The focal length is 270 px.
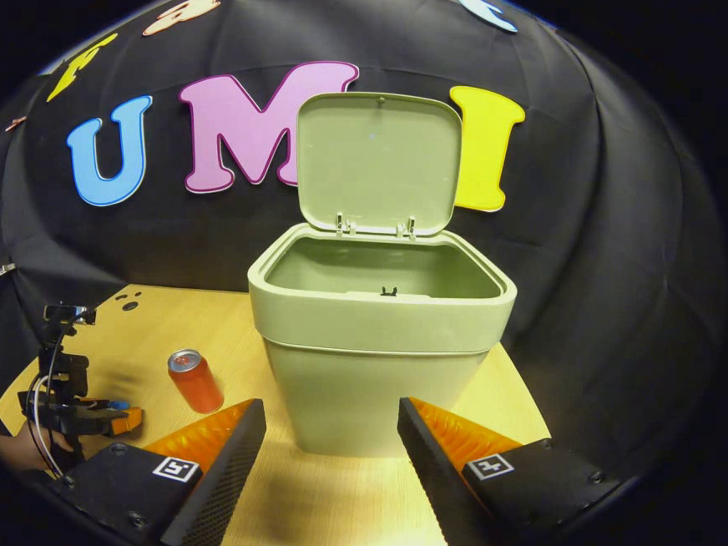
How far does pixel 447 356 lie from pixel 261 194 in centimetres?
47.6

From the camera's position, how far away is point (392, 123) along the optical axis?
261 millimetres

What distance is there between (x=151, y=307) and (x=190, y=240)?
0.894ft

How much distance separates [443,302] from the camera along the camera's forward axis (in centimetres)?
15.2

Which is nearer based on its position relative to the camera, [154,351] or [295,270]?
[295,270]

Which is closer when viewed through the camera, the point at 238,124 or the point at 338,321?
the point at 338,321

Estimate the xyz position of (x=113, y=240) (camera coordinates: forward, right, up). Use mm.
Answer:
(519, -708, 127)

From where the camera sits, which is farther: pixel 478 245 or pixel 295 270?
pixel 478 245

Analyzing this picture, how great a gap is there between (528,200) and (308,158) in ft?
1.554

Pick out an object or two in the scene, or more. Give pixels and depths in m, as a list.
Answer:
- open pale-green plastic bin (379, 350): 0.163 m

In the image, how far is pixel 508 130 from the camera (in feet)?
1.322

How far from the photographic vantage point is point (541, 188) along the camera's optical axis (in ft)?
1.548

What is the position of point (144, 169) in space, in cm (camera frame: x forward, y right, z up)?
(40.9, -47.7, 28.4)

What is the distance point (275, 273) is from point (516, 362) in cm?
79.4

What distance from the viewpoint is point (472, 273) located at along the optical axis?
0.239 meters

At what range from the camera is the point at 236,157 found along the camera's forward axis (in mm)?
434

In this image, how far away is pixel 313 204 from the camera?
314mm

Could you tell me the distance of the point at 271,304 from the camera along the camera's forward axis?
153 millimetres
